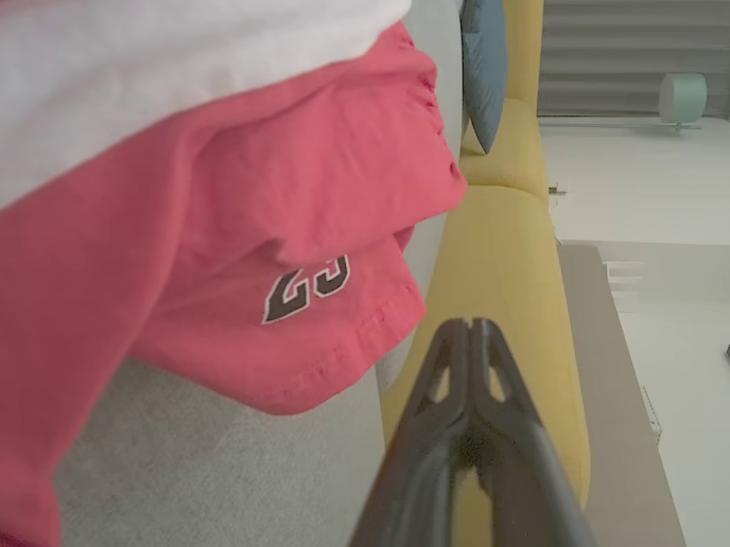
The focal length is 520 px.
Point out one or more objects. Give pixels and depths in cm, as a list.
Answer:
- garment [51,205]: 9.4 cm

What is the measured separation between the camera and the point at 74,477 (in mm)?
168

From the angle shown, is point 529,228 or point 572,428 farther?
point 529,228

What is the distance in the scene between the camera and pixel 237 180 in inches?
4.64

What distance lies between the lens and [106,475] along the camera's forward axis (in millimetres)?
180

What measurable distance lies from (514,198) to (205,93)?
1.587 m

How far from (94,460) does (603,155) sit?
3.068 metres

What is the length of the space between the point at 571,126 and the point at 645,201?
1.254 meters

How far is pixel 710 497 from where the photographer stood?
1.234 metres

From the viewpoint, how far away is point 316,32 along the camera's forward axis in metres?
0.115

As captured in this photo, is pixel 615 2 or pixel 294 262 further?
pixel 615 2

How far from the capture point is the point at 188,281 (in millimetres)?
124

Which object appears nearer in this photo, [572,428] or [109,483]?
[109,483]

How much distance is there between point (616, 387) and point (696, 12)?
3.029 m

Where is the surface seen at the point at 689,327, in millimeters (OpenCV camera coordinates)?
(1265, 209, 1839)

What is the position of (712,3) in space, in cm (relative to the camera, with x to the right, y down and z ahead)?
(219.8, -174.9, 297.6)

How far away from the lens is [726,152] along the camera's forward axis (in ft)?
8.938

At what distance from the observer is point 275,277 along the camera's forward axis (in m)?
0.141
